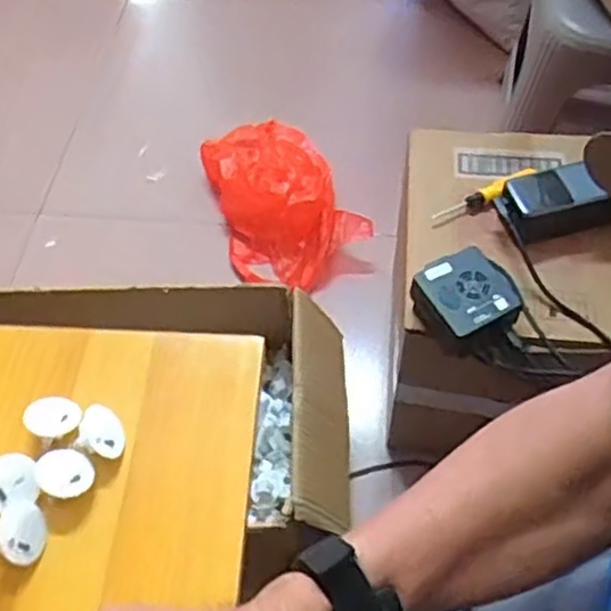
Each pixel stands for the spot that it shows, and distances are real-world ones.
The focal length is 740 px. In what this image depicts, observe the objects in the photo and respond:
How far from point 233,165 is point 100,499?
69.6 cm

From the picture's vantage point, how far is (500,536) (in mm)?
384

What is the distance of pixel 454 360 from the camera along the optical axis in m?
0.723

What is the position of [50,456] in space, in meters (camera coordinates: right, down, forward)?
(-0.153, 0.089, 0.456)

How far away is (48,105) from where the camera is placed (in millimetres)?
2270

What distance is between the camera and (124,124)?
4.025 ft

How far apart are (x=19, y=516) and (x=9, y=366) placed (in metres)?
0.111

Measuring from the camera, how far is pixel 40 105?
89.23 inches

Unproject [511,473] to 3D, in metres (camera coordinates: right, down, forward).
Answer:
(0.104, 0.083, 0.388)

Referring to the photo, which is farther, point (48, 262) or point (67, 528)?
point (48, 262)

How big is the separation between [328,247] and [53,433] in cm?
67.3

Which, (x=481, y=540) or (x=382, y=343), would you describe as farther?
(x=382, y=343)

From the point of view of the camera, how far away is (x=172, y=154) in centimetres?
126.3

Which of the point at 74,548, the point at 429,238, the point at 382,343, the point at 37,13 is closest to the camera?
the point at 74,548

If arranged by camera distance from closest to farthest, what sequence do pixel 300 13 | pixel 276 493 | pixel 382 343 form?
1. pixel 276 493
2. pixel 382 343
3. pixel 300 13

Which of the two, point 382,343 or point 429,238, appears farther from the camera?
point 382,343

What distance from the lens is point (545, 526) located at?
0.386m

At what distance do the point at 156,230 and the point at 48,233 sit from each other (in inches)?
6.52

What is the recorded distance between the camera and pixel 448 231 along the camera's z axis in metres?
0.773

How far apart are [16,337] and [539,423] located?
345 mm

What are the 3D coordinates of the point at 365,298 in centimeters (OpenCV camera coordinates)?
(8.9, -1.3, 111.2)

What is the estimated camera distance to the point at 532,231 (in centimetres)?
75.0

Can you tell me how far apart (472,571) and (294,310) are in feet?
1.760
